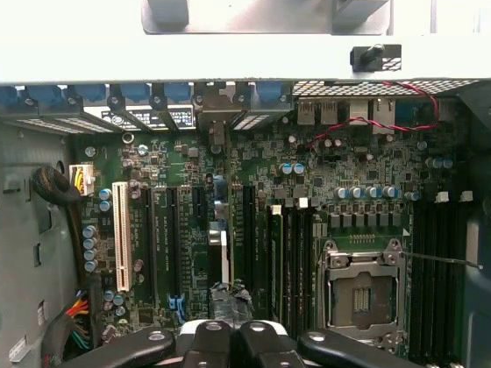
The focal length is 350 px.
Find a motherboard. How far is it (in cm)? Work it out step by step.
Position in the image: (289, 215)
Endpoints: (82, 213), (458, 237)
Size in pixels = sqrt((458 - 82)^2 + (237 - 213)^2) = 377 px
Actual size: about 31.4 cm
Depth = focal length * actual size / size in pixels = 350 * 31.4 / 377 = 29.2 cm
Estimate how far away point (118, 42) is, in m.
0.124
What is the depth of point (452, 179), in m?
0.285
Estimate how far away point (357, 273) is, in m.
0.285
